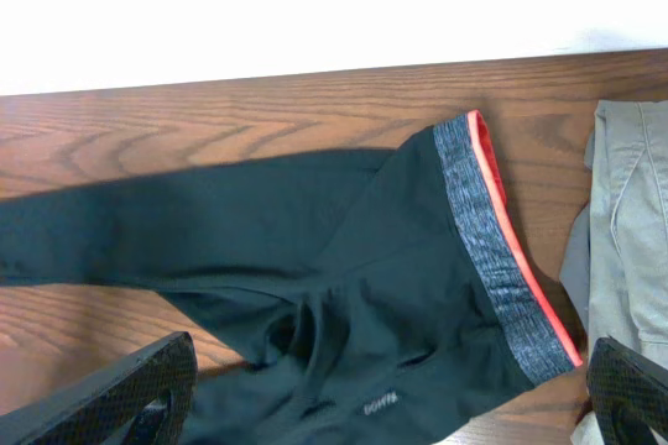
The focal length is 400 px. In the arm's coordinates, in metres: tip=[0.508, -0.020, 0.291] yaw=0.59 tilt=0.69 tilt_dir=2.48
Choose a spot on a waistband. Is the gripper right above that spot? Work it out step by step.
Waistband: at (537, 338)
Spot straight below the gripper: (472, 325)
Gap right in the picture ≈ 0.055 m
Gap up in the picture ≈ -0.009 m
Picture right, in the arm's axes = (cos(yaw), sin(yaw)) = (cos(0.59), sin(0.59)) = (0.831, 0.556)
Picture up, in the arm's axes = (-sin(yaw), cos(yaw)) = (-0.556, 0.831)
Move = gap right * picture right + gap up * picture up = 0.055 * (0.831, 0.556) + (-0.009) * (-0.556, 0.831) = (0.051, 0.023) m
Target = tip + move = (0.508, -0.020) + (0.051, 0.023) = (0.559, 0.003) m
Length of the move = sqrt(0.051^2 + 0.023^2) = 0.056 m
Lined up (within 0.02 m)? 0.056 >= 0.02, so no
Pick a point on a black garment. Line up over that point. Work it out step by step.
Black garment: at (323, 254)
Spot straight below the gripper: (472, 325)
Gap right in the picture ≈ -0.153 m
Gap up in the picture ≈ 0.071 m
Picture right, in the arm's axes = (cos(yaw), sin(yaw)) = (cos(0.59), sin(0.59)) = (0.831, 0.556)
Picture up, in the arm's axes = (-sin(yaw), cos(yaw)) = (-0.556, 0.831)
Move = gap right * picture right + gap up * picture up = -0.153 * (0.831, 0.556) + 0.071 * (-0.556, 0.831) = (-0.167, -0.026) m
Target = tip + move = (0.508, -0.020) + (-0.167, -0.026) = (0.341, -0.046) m
Length of the move = sqrt((-0.167)^2 + (-0.026)^2) = 0.169 m
Lined up already (within 0.02 m)? 0.169 >= 0.02, so no
